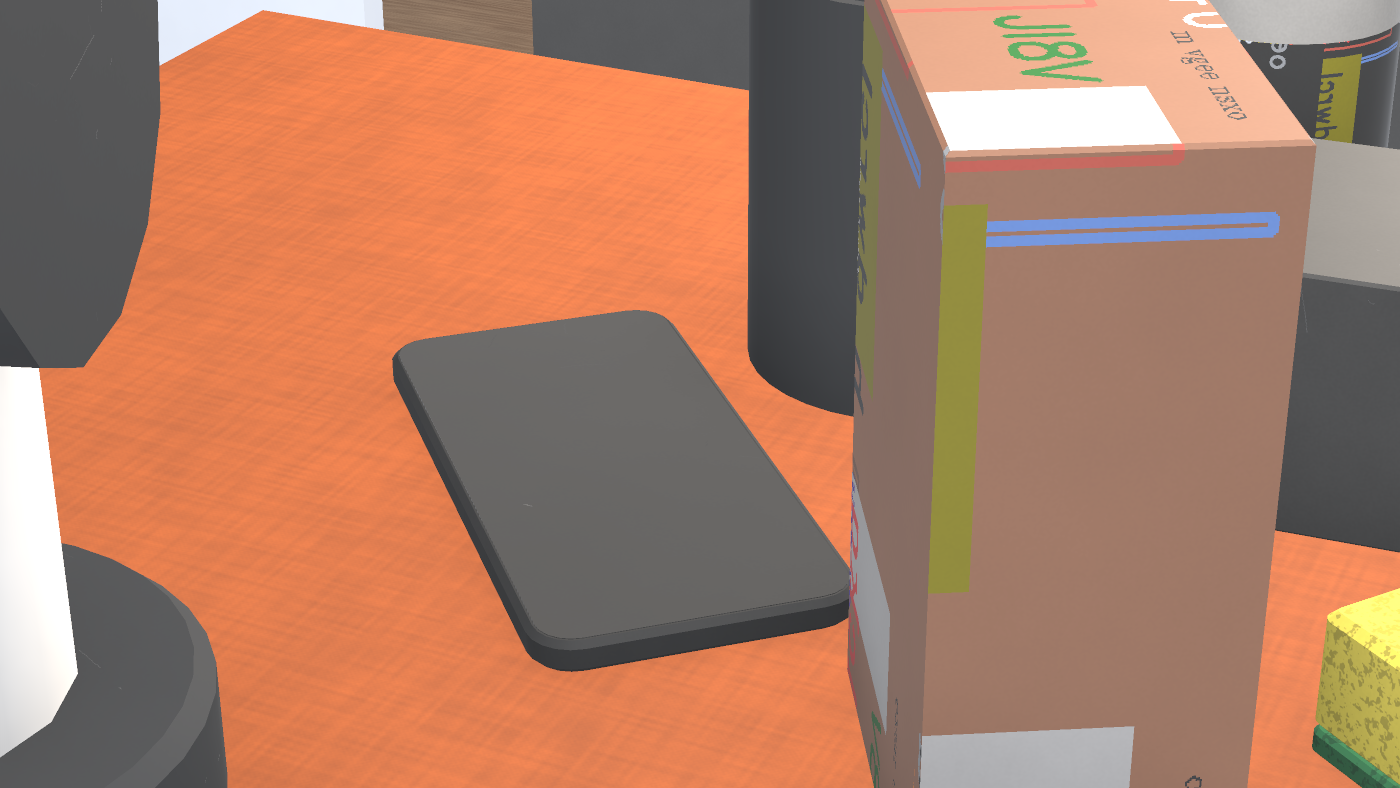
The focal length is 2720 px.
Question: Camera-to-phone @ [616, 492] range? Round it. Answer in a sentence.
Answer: Judging by eye, the phone @ [616, 492] is 65cm from the camera.

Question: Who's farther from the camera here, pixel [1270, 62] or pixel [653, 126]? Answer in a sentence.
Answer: In terms of distance to the camera, between pixel [1270, 62] and pixel [653, 126] the larger belongs to pixel [653, 126].

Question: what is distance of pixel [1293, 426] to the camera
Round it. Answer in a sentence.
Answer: Pixel [1293, 426] sits 63cm from the camera.

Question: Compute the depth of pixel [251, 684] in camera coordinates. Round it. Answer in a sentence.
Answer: From where the picture was taken, pixel [251, 684] is about 59cm away.

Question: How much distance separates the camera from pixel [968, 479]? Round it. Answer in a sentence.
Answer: Looking through the camera, pixel [968, 479] is about 46cm away.

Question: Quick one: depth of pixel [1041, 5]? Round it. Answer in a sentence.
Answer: In camera coordinates, pixel [1041, 5] has a depth of 49cm.

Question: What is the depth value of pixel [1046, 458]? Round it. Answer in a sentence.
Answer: The camera is separated from pixel [1046, 458] by 46cm.

